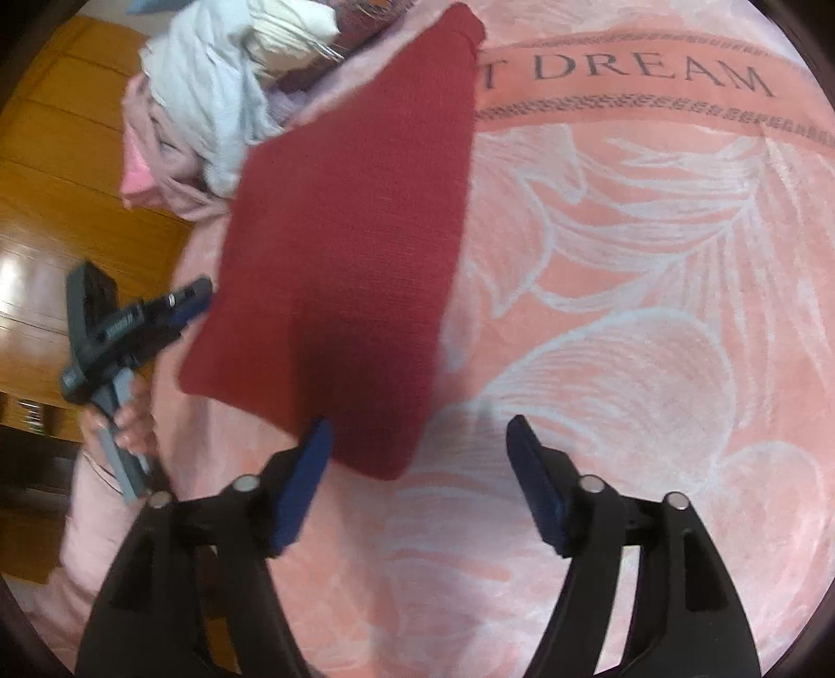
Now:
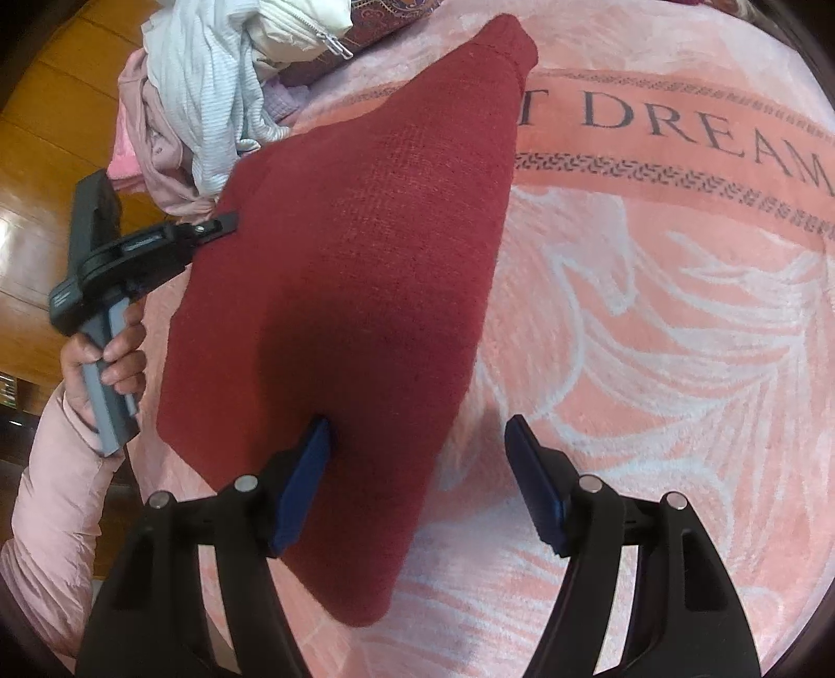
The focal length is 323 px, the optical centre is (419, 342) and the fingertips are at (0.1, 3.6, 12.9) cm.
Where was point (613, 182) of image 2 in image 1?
[560, 115]
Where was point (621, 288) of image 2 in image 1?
[575, 185]
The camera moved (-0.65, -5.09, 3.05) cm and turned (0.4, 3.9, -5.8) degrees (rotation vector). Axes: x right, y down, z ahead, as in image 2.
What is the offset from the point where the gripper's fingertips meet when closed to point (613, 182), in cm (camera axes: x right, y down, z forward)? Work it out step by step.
Match in image 1: (560, 115)
Lens distortion: too large to triangulate
Estimated depth ≈ 12.4 cm
Right of the camera ≈ 9.7 cm
Down from the camera ≈ -7.9 cm
From the fingertips = (right, down, depth) − fingertips = (9.7, -7.9, 12.4) − (0.1, 3.6, 12.9) = (9.6, -11.5, -0.5) cm
Between the fingers? no
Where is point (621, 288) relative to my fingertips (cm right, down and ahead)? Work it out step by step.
Match in image 1: (575, 185)
Lens distortion: too large to triangulate
Estimated depth ≈ 11.8 cm
Right of the camera ≈ 8.7 cm
Down from the camera ≈ -2.3 cm
From the fingertips = (right, down, depth) − fingertips = (8.7, -2.3, 11.8) − (0.1, 3.6, 12.9) = (8.6, -5.9, -1.1) cm
Between the fingers? no
